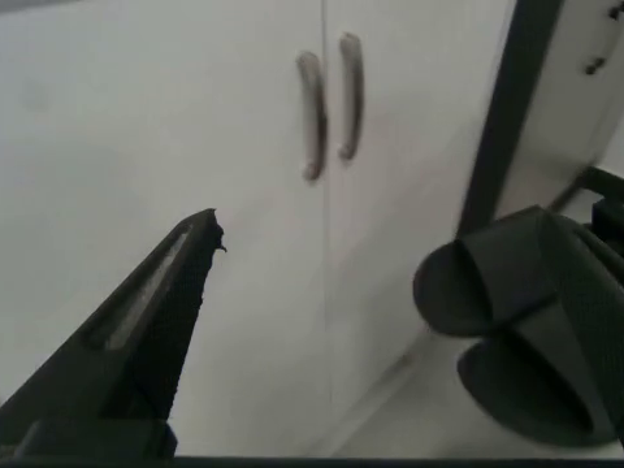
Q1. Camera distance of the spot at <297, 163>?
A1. 0.328 meters

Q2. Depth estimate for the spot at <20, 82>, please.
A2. 0.186 meters

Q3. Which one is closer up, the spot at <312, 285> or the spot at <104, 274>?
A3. the spot at <104, 274>

